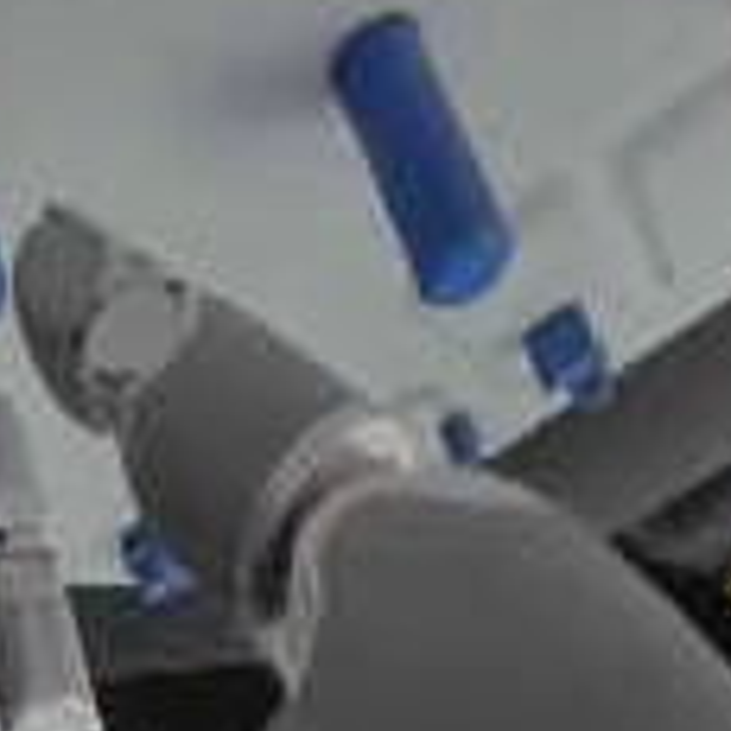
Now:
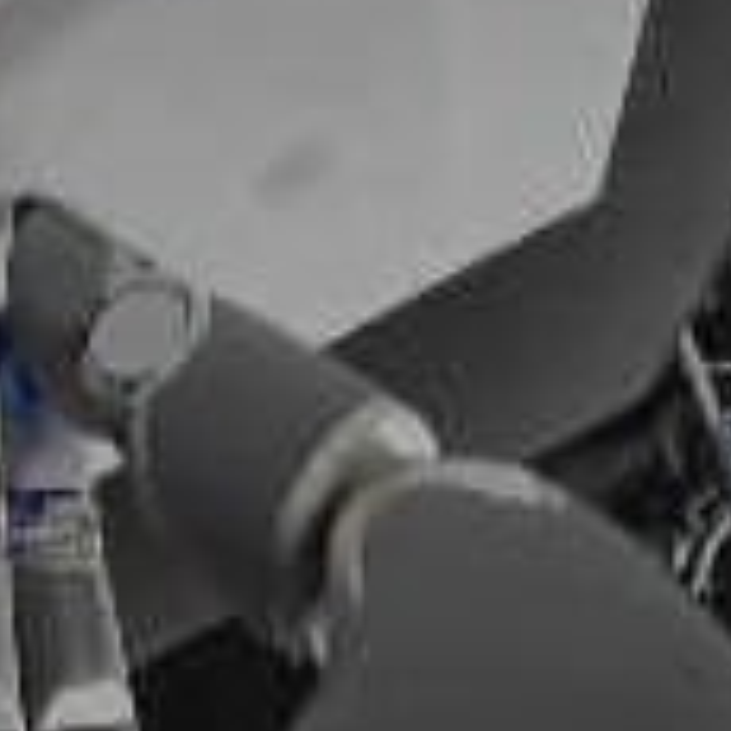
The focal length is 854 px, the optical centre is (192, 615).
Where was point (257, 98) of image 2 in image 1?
out of view
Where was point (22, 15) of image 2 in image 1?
out of view
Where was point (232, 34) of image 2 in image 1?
out of view
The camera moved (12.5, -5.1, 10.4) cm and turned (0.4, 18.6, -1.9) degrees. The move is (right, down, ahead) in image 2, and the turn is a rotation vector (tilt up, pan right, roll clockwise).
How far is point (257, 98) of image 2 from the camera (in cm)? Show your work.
In image 1: out of view, so can't triangulate
Depth by eye ≈ 13.9 cm
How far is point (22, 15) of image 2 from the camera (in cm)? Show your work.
In image 1: out of view, so can't triangulate
Depth by eye ≈ 10.3 cm
